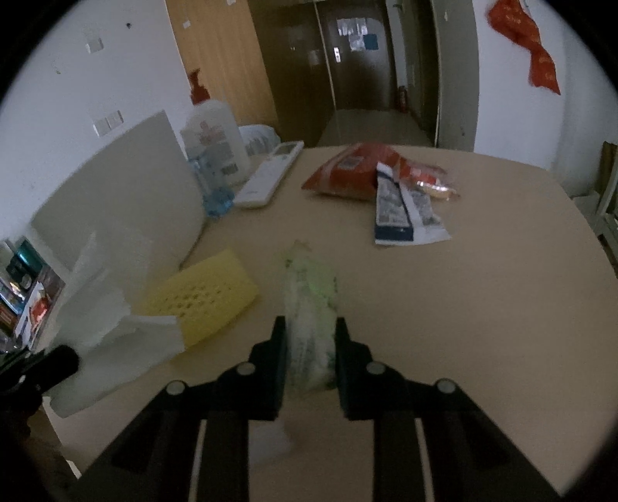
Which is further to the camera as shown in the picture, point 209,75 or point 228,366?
point 209,75

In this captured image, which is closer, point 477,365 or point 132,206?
point 477,365

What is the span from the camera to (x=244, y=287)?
7.17 inches

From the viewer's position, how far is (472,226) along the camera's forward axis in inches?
8.03

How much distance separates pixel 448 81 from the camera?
3.817 ft

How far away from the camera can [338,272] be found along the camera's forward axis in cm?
19.9

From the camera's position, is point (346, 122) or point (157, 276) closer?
point (157, 276)

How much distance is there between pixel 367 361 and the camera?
3.31 inches

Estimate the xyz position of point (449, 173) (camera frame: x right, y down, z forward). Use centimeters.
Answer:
(19.7, -12.6, 27.4)

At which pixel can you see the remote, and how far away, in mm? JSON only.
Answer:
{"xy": [270, 174], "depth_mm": 312}

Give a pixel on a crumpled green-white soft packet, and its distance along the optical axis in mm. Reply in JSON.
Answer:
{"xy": [309, 309], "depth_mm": 109}

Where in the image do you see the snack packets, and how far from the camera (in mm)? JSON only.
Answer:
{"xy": [386, 182], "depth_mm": 243}

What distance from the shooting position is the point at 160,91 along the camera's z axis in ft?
3.13

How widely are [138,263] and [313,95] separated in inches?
102.63

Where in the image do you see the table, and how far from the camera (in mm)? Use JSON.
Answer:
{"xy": [483, 309], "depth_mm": 147}

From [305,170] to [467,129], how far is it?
1480 mm

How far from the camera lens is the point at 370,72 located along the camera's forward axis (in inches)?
103.34

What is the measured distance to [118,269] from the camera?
6.21 inches

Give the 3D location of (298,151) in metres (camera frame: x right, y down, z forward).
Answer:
(-0.018, -0.184, 0.362)

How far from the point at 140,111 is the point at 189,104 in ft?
1.48

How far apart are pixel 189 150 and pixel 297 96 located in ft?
6.19
